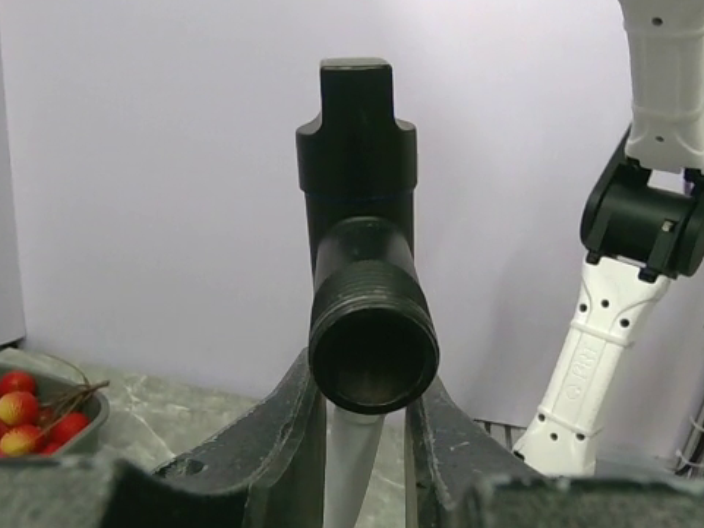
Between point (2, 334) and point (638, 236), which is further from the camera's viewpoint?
point (2, 334)

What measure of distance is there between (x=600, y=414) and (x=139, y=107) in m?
0.68

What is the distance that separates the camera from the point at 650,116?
405 mm

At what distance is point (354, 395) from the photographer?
4.05 inches

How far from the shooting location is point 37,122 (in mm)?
831

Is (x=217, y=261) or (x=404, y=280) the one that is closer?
(x=404, y=280)

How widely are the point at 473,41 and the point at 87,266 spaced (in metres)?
0.63

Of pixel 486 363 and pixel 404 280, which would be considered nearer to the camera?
pixel 404 280

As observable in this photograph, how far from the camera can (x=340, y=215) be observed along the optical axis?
0.12 m

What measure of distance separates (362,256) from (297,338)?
737 millimetres

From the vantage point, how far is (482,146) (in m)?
0.71

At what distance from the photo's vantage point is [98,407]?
662mm

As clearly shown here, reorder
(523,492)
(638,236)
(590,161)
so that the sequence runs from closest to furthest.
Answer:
1. (523,492)
2. (638,236)
3. (590,161)

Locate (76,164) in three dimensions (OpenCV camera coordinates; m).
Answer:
(-0.382, -0.138, 0.836)

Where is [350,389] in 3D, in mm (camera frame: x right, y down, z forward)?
(0, 23, 103)

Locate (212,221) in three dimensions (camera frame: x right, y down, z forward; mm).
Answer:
(-191, -58, 817)

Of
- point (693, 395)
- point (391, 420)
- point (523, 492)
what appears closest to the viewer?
point (523, 492)

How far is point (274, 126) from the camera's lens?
0.76 metres

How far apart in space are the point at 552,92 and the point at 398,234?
0.64 metres

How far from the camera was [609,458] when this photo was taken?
75.6 centimetres

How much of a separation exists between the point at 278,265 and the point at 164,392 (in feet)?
0.79

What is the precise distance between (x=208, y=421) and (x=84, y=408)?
0.15 metres

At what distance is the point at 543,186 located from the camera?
2.333 feet
